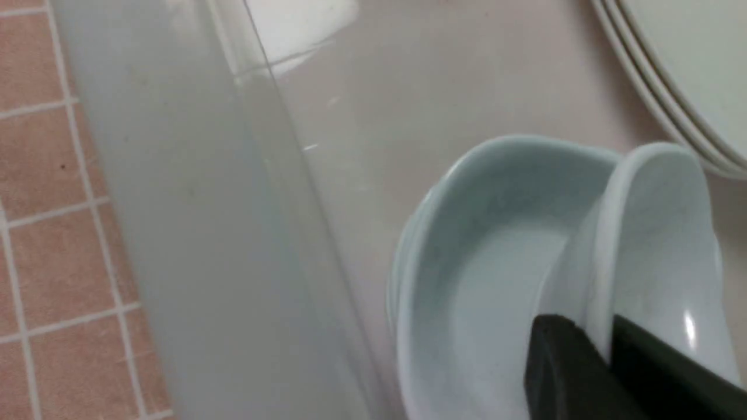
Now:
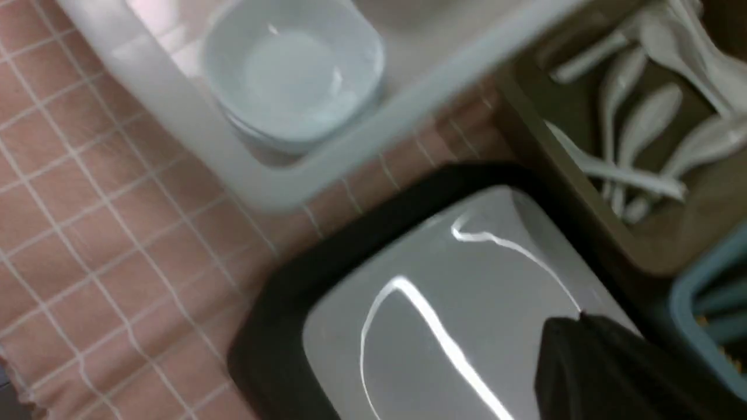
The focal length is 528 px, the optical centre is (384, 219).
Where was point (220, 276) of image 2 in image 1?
out of view
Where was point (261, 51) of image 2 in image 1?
[499, 254]
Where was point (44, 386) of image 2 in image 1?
out of view
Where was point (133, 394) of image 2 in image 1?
out of view
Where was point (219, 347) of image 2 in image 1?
out of view
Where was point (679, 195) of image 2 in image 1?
out of view
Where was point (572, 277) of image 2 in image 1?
out of view
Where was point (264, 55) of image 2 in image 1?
[503, 264]
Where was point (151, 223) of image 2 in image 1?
out of view
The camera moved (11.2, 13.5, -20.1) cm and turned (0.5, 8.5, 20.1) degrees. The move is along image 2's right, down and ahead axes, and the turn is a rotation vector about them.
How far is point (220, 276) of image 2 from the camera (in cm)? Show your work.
In image 1: out of view, so can't triangulate
Depth by eye ≈ 40.5 cm
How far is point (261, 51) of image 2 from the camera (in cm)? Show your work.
In image 1: (499, 254)
Lens distortion: small
Without the rotation = (499, 254) rotated by (-0.5, -8.5, -20.1) degrees = (426, 230)
Disparity in y = 230 − 51 = 179 px
Pixels from centre = 230 − 219 = 11 px
Depth = (focal length × move down − pixels from centre × move ahead) / disparity = (528 × 13.5 − 11 × (-20.1)) / 179 = (7128 − (-221.1)) / 179 = 7349.1 / 179 = 41.1 cm
